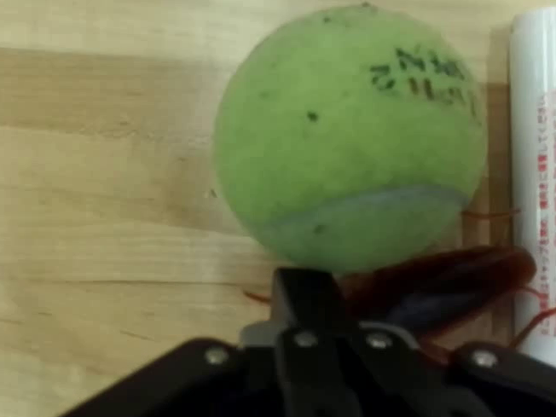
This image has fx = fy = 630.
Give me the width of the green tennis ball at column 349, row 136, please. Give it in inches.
about 2.4in
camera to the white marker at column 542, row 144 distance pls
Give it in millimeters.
about 161mm
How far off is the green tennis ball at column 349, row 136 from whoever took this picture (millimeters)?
about 125mm
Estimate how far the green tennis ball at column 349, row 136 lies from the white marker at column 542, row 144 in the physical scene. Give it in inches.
about 2.7in
